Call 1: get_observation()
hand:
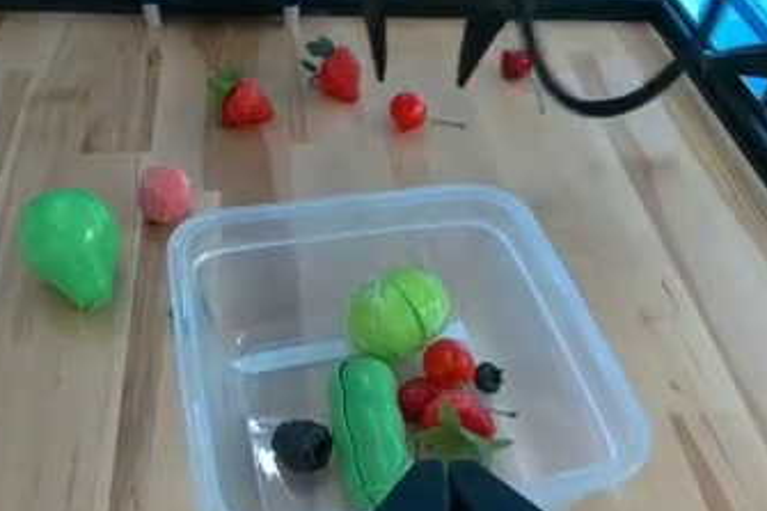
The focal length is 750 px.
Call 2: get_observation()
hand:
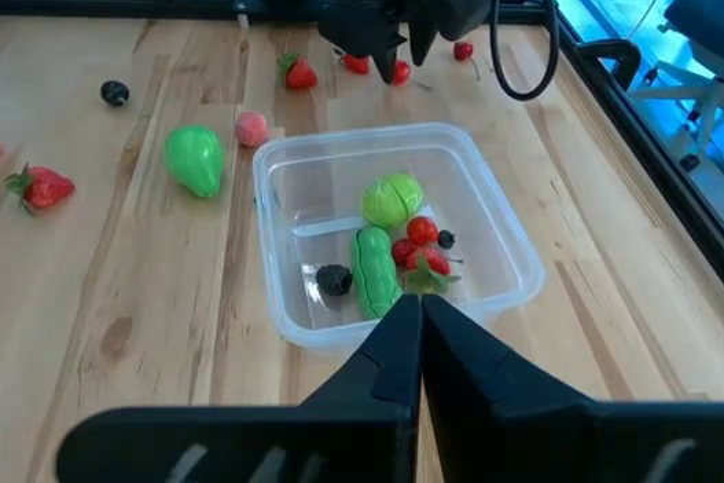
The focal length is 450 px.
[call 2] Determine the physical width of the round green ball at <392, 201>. Roughly 53 millimeters.
